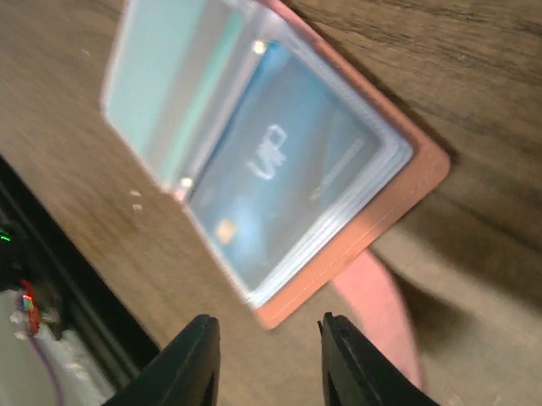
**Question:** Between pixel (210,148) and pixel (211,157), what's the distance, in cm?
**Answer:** 0.4 centimeters

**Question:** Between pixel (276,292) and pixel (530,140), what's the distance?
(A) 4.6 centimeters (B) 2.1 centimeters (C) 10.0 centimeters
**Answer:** C

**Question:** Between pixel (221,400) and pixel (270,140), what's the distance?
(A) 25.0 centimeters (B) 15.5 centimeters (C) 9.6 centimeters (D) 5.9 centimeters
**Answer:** B

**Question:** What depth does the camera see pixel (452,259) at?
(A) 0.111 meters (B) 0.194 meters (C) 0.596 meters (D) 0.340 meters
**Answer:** A

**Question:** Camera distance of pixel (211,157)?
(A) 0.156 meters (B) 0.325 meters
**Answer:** A

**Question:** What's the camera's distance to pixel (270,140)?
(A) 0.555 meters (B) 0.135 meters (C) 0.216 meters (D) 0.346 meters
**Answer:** B

